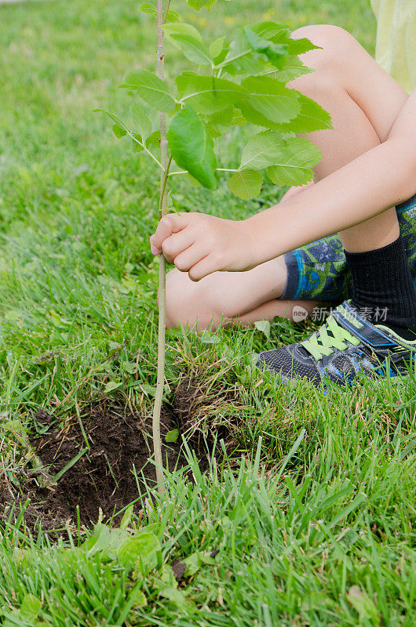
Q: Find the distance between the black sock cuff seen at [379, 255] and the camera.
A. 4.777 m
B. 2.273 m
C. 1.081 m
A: C.
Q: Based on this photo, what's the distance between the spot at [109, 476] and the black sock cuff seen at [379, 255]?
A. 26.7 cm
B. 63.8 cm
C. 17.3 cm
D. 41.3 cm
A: D.
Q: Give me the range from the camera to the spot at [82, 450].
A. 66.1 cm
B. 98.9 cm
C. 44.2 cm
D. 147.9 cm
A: B.
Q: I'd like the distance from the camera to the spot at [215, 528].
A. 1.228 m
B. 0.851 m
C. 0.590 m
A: B.
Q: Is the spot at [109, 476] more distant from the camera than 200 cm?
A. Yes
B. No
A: B.
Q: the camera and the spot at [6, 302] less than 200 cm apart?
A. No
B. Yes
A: B.
